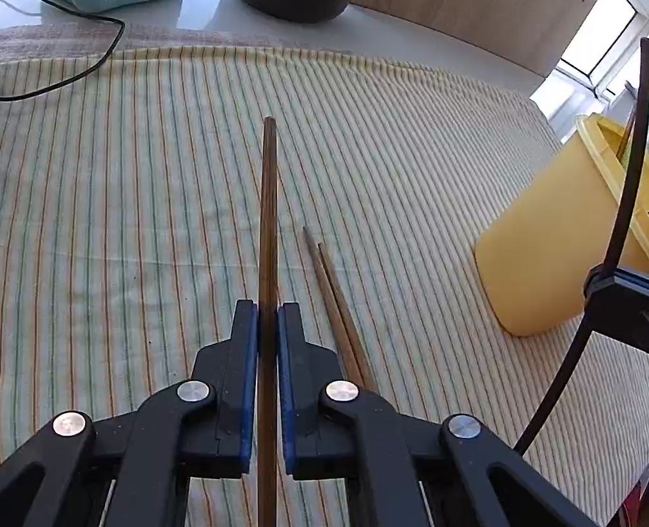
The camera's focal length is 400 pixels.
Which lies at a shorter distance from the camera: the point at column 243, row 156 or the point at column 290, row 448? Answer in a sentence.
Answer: The point at column 290, row 448 is nearer.
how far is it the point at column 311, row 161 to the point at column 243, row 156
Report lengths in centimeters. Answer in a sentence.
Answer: I'd say 5.1 cm.
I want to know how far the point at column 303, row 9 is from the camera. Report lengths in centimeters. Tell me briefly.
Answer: Roughly 37.2 cm.
